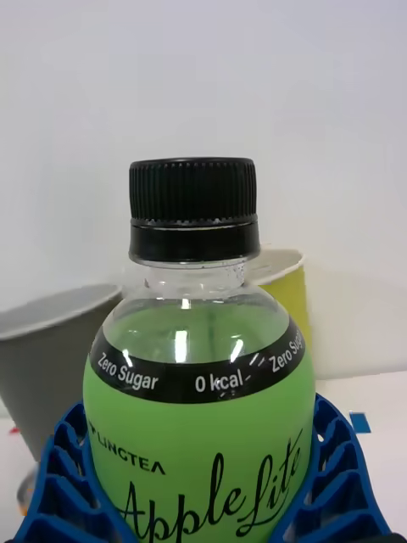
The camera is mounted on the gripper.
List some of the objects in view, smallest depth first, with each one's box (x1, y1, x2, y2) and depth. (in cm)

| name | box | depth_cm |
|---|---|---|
| yellow cup | [247, 246, 312, 350] | 33.1 |
| gray cup | [0, 284, 121, 460] | 39.0 |

